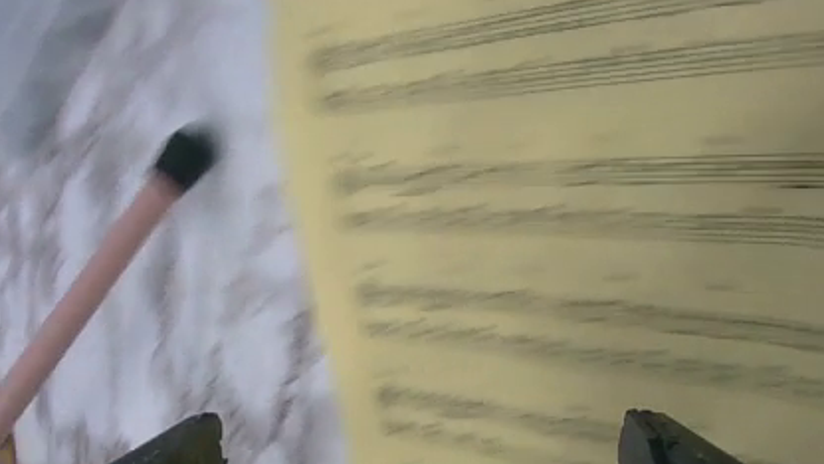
Which way is the sheet located at 613,110 from the fingertips, left or right, and how far? Give it in inches.
Right 1.9 inches
Teleop check — nudging the hand 2.3 inches forward, would it still be short of the sheet located at 613,110?
Yes
